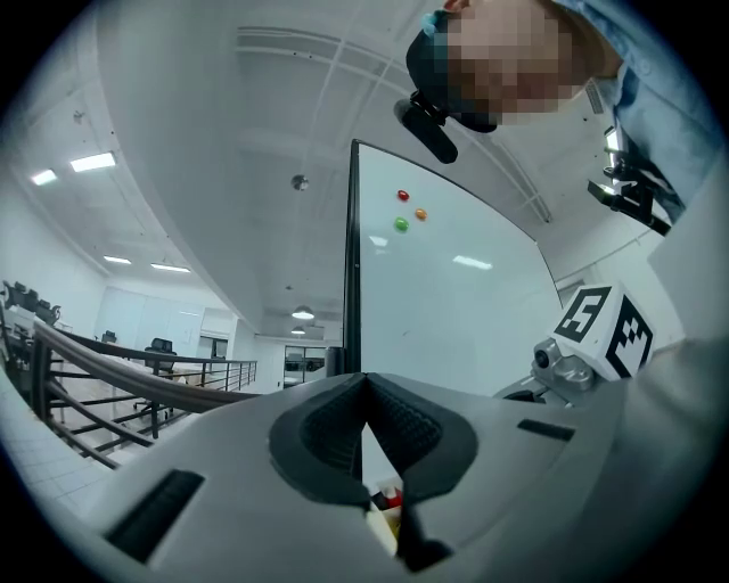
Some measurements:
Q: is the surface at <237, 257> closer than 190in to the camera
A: Yes
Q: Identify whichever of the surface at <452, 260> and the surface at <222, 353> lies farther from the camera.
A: surface at <222, 353>
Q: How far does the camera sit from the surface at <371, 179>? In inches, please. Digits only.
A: 13.7
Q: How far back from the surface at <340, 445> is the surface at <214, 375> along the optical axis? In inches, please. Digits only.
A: 105.3
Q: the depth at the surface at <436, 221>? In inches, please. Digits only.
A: 14.6
